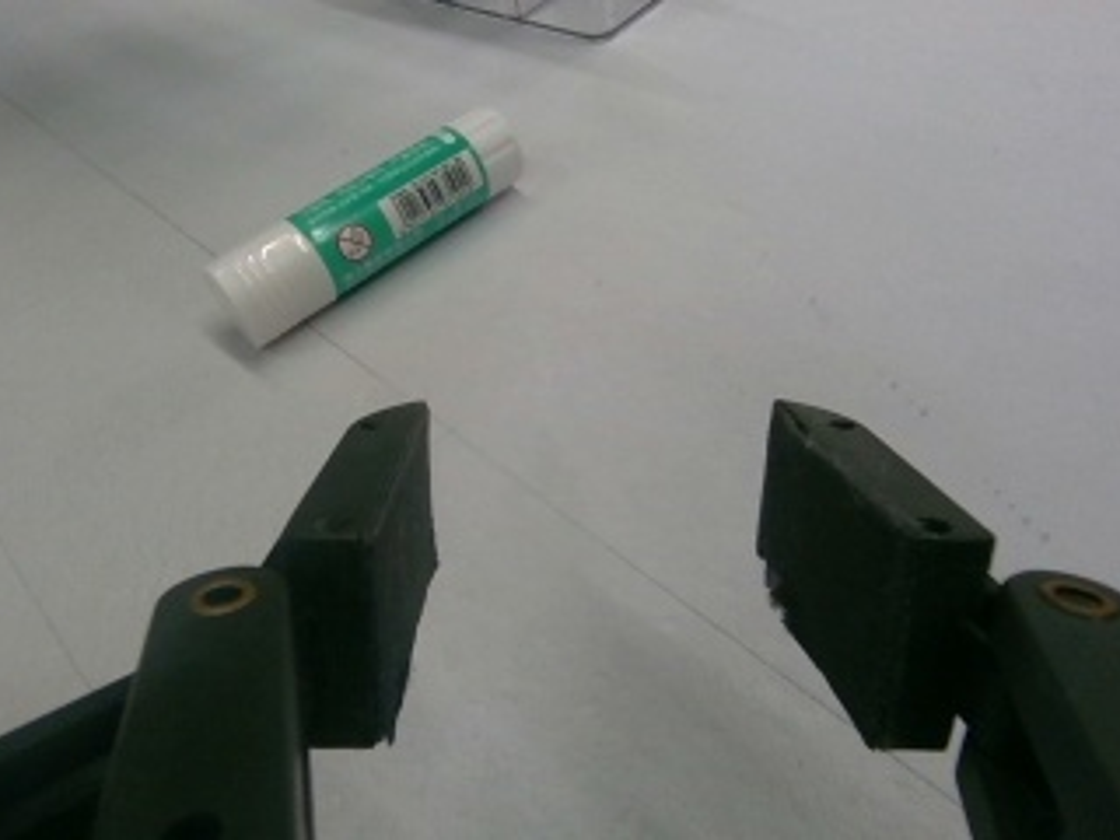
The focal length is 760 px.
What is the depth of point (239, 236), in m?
0.245
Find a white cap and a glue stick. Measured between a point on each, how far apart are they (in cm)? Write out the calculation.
White cap: pixel (271, 278), depth ~ 19.7 cm
Glue stick: pixel (316, 253), depth ~ 20.0 cm
Offset across the image ~ 1.3 cm
Depth offset = 20.0 - 19.7 = 0.3 cm
Straight-line distance = sqrt(offset across the image**2 + depth offset**2) = sqrt(1.3**2 + 0.3**2) = 1.3 cm
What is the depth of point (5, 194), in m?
0.284
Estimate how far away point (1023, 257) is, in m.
0.193
